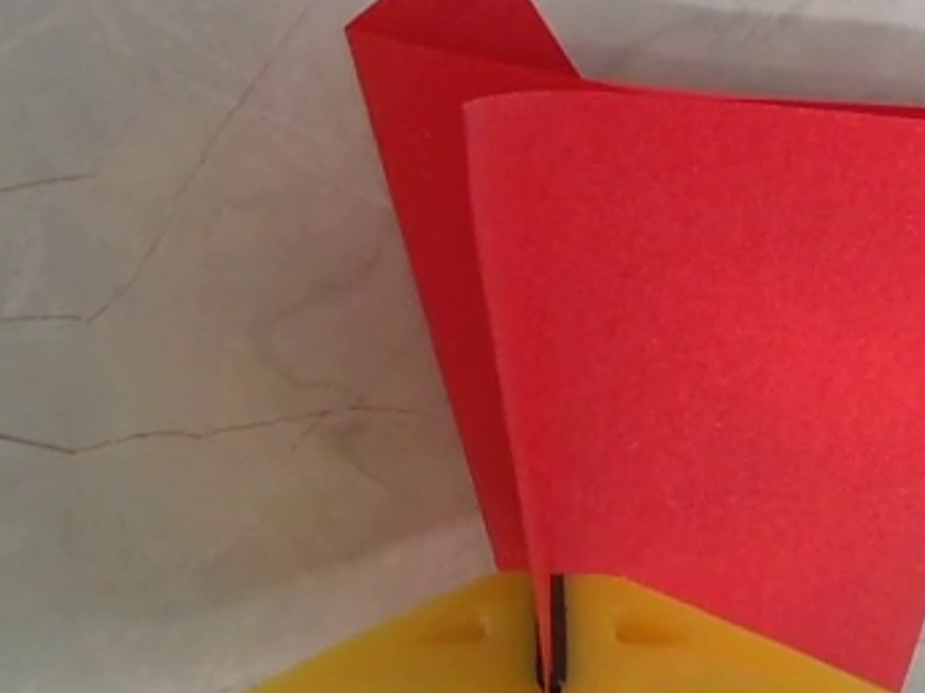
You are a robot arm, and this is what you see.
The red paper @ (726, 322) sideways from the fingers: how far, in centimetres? right by 1.8 cm
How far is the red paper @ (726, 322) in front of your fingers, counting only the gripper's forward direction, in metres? 0.026 m
